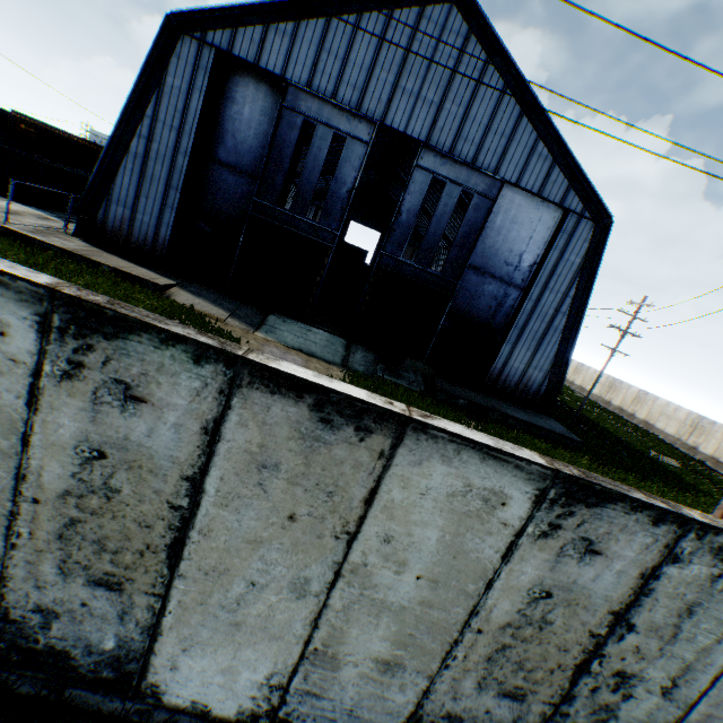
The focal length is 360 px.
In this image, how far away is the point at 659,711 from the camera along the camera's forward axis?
11.2 feet

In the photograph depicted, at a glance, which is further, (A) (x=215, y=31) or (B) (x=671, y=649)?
(A) (x=215, y=31)

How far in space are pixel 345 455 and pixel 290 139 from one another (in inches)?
754

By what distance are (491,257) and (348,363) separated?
9.66 metres

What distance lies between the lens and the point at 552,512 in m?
2.82

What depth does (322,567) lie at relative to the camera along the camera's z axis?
2.91 meters

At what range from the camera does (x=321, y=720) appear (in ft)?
11.0

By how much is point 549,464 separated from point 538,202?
65.3 feet

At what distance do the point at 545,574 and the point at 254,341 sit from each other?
14.4m

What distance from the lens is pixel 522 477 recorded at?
273 centimetres

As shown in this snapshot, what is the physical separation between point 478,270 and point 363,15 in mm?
12909

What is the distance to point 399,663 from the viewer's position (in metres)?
3.20

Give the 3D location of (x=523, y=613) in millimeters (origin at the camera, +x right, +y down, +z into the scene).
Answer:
(1380, 2150, 3078)

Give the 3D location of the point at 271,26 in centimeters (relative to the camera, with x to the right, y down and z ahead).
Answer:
(-410, -1530, 1652)

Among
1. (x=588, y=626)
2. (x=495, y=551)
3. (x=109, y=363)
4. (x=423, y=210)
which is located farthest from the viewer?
(x=423, y=210)

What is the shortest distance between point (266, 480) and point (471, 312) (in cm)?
1911

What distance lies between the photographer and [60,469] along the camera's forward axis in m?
2.62

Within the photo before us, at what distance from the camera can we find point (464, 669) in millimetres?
3230

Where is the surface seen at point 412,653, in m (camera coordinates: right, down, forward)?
(0.45, 2.56, 3.17)

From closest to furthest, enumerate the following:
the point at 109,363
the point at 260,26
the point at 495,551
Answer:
the point at 109,363 < the point at 495,551 < the point at 260,26

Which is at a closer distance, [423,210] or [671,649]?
[671,649]

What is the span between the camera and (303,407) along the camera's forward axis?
100 inches
